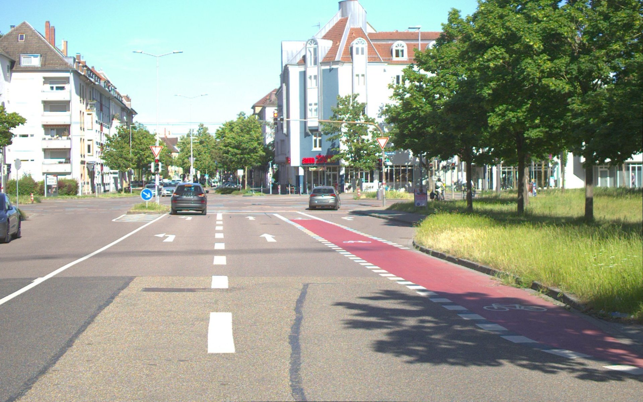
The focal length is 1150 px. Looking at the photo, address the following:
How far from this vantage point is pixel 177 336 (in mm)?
11658

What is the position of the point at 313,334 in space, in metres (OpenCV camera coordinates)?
(-0.06, 1.42, 11.86)

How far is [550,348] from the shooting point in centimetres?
1100

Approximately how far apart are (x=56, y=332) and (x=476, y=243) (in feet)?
43.5

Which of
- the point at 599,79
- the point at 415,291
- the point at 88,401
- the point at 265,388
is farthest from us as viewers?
the point at 599,79

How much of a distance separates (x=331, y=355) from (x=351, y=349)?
0.45 meters

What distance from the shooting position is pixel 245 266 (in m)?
21.7

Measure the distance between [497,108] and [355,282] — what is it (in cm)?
2517

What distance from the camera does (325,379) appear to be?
30.1 feet

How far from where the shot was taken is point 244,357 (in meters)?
10.4

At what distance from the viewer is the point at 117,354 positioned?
10.3m

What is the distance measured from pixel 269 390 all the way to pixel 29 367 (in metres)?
2.31

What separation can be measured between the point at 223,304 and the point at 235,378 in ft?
18.2

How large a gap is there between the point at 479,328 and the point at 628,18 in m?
17.1

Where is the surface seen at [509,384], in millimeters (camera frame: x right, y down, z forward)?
(1489, 1459, 8975)

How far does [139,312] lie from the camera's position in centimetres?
1372

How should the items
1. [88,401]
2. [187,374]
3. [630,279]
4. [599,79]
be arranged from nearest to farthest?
[88,401], [187,374], [630,279], [599,79]

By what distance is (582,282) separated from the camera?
1591cm

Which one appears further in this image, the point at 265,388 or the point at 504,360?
the point at 504,360

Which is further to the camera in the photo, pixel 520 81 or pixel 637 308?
pixel 520 81

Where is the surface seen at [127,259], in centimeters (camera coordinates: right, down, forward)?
(-393, 127, 2351)

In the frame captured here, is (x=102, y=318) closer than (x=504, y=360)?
No

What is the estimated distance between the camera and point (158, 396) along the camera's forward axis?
832cm
